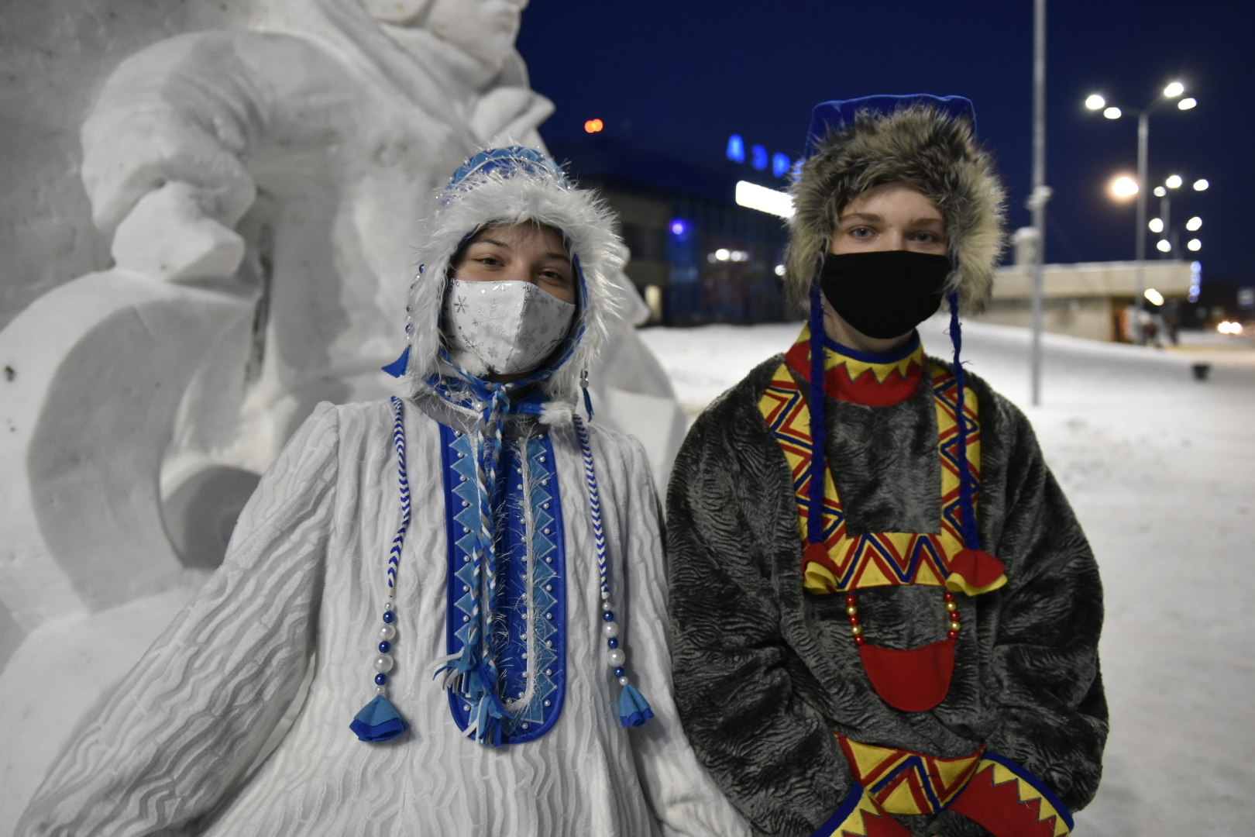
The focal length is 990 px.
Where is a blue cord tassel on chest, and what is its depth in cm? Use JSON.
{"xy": [477, 652], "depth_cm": 110.1}
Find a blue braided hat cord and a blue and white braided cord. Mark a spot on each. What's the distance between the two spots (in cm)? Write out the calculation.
Blue braided hat cord: at (382, 709), depth ≈ 105.5 cm
Blue and white braided cord: at (629, 691), depth ≈ 116.0 cm
Difference in the image plane ≈ 26.4 cm
Depth difference = 116.0 − 105.5 = 10.5 cm
Total distance = √(difference in the image plane² + depth difference²) = √(26.4² + 10.5²) = 28.4 cm
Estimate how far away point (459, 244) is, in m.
1.203
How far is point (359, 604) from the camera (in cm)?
110.9
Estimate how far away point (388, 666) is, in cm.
108.1
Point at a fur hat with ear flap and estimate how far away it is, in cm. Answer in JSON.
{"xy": [512, 204], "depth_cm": 117.4}
